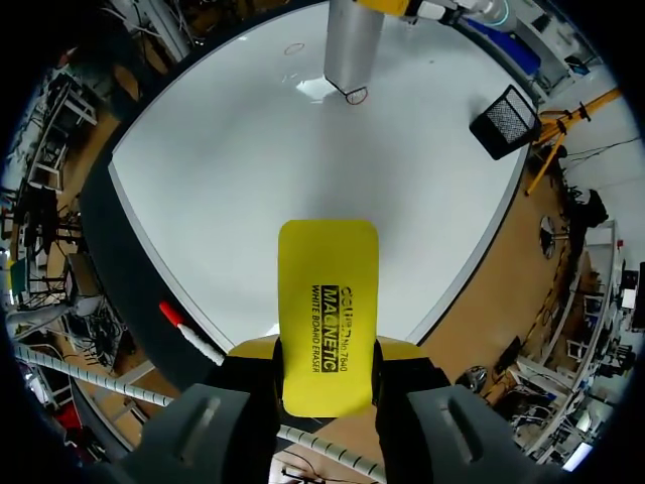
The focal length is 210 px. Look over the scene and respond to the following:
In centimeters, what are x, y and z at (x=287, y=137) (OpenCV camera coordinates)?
(-4.9, -13.3, 23.1)

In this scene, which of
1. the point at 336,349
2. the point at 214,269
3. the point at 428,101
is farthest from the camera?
the point at 428,101

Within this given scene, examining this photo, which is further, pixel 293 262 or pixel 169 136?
pixel 169 136

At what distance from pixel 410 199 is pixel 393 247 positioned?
0.062 m

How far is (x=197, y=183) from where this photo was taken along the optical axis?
22.4 centimetres

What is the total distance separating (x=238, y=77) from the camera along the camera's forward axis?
233mm

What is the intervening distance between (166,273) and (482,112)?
562 millimetres

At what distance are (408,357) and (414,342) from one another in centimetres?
18.3

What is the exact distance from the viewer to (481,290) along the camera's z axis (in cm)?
23.9

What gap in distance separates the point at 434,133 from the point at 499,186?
0.443 ft

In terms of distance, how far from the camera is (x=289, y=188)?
8.97 inches

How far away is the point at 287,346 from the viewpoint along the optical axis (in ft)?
0.292

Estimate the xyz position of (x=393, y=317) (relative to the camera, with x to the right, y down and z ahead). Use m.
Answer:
(0.076, 0.081, 0.227)

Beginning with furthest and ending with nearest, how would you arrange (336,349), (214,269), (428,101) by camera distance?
(428,101), (214,269), (336,349)

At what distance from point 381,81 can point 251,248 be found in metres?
0.300

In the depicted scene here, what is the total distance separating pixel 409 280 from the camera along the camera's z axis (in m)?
0.229

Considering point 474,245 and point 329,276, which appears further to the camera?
point 474,245

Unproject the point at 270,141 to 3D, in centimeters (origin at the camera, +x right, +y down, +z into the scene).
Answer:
(-6.9, -12.8, 23.0)

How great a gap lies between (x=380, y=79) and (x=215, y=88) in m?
0.259

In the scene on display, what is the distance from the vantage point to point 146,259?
0.217 meters

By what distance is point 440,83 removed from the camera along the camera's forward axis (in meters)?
0.246

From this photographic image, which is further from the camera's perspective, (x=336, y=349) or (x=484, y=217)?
(x=484, y=217)

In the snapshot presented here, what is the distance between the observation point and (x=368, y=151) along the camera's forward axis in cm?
23.4
